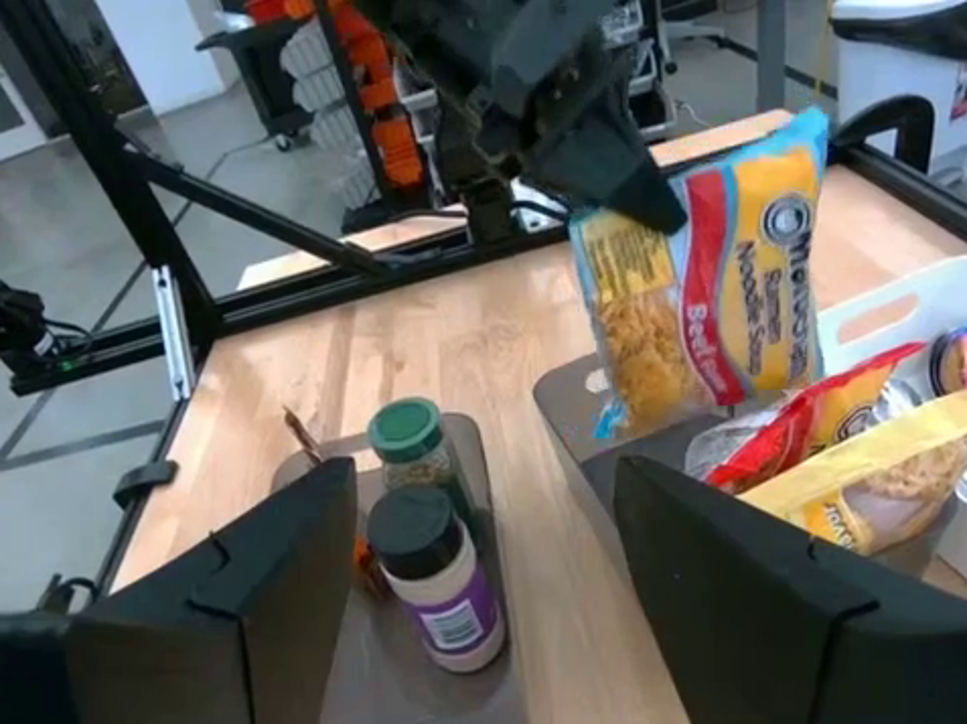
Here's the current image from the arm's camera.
(1) Given the gripper's current pointing direction, how far ahead of the fingertips is the noodle bag at x=708, y=274?
Solution: 20 cm.
(2) In the left-right direction, how far is the noodle bag at x=708, y=274 from the fingers?
Solution: 12 cm to the right.
